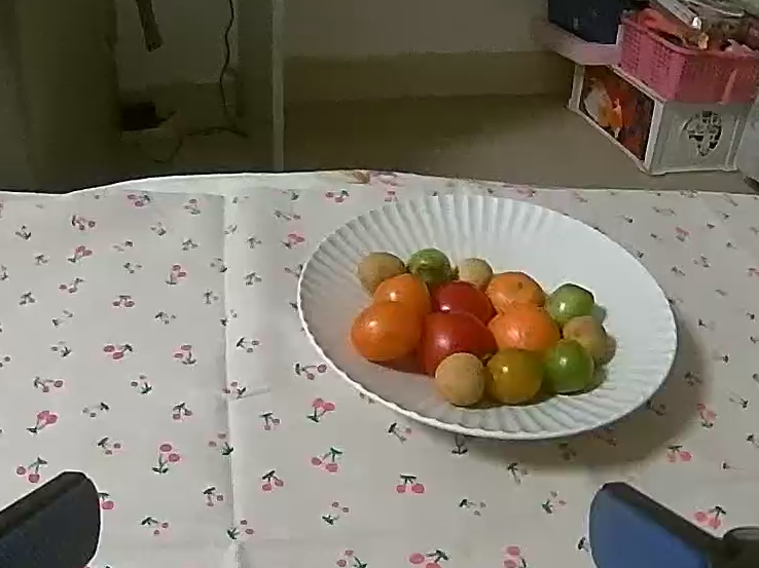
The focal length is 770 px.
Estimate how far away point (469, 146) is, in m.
1.379
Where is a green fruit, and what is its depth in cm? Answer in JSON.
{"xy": [571, 368], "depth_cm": 37.3}
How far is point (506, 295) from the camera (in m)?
0.431
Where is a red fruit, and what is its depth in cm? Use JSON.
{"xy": [445, 335], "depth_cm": 38.8}
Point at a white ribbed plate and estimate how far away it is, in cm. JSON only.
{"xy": [513, 233], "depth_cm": 48.9}
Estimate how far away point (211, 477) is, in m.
0.367
